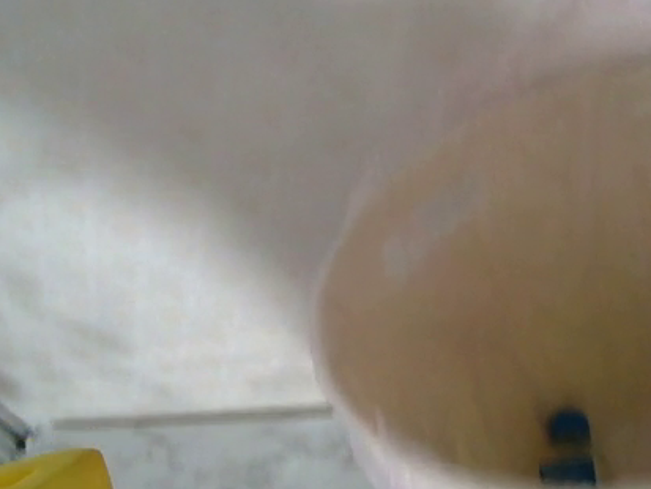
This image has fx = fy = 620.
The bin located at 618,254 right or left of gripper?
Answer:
right
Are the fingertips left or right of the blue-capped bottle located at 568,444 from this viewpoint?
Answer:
left
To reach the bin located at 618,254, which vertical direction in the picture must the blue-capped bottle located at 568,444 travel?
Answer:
up
